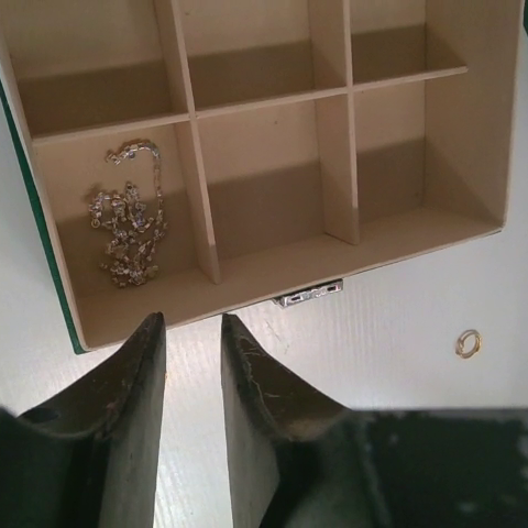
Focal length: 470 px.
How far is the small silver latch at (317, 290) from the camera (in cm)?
24.2
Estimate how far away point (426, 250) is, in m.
0.238
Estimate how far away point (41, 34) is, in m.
0.207
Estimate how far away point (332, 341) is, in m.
0.314
